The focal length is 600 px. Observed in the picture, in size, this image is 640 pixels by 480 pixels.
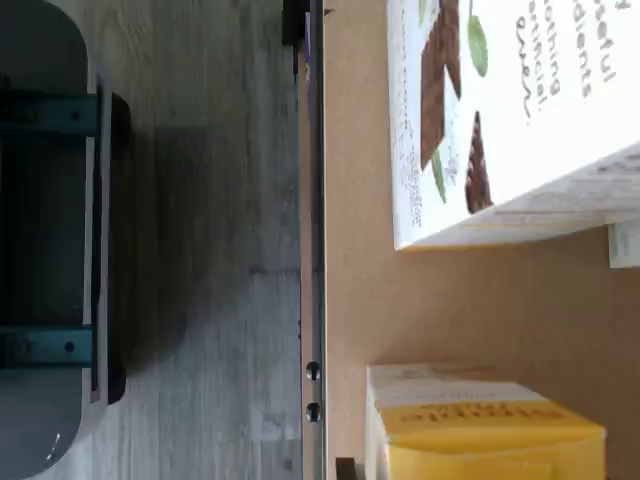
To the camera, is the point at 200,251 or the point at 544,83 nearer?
the point at 544,83

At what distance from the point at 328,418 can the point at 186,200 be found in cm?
77.8

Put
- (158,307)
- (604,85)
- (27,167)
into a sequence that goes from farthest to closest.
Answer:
(158,307), (27,167), (604,85)

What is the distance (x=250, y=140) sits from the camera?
99.4cm

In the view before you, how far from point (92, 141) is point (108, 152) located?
0.199 ft

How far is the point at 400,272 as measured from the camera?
0.846ft

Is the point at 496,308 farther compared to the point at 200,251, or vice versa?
the point at 200,251

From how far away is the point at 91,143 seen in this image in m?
0.654

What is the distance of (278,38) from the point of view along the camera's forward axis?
3.323 feet

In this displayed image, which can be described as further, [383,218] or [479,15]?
[383,218]

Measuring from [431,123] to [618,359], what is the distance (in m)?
0.151

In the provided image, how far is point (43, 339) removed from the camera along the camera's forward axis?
60.0 centimetres

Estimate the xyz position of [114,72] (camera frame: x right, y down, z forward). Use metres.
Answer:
(-0.349, -0.291, 0.990)

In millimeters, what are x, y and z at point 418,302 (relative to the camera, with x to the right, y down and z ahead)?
(38, 22, 257)

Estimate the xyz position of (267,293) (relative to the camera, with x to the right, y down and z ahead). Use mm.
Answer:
(-99, 69, 973)

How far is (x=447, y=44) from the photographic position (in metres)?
0.155

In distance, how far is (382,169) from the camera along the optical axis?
0.261 metres

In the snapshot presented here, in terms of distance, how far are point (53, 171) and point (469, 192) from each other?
1.973ft

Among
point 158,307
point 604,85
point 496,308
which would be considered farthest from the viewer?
point 158,307

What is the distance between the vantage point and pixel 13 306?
0.628m

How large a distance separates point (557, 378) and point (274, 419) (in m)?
0.750

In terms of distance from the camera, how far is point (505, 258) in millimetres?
260
